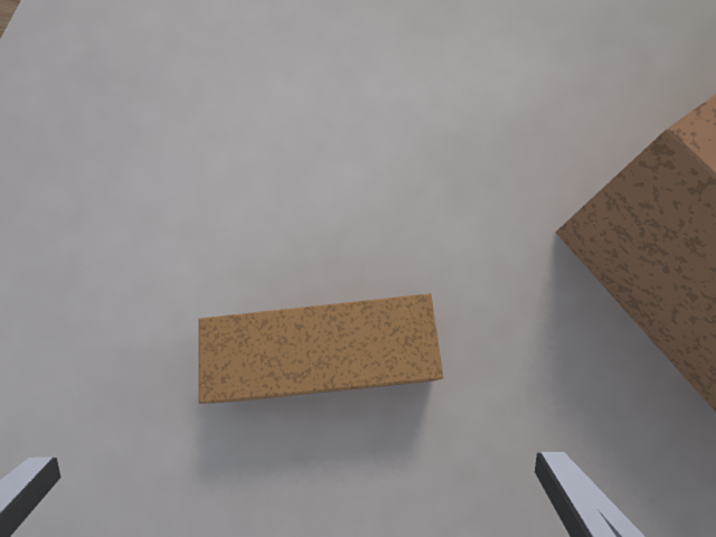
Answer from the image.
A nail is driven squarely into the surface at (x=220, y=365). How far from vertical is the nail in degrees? 0°.
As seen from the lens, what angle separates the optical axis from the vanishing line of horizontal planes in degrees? 74°.
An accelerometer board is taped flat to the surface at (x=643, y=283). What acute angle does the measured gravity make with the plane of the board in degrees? 0°.
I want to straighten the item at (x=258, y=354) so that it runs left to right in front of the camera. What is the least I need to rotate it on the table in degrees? 6°.
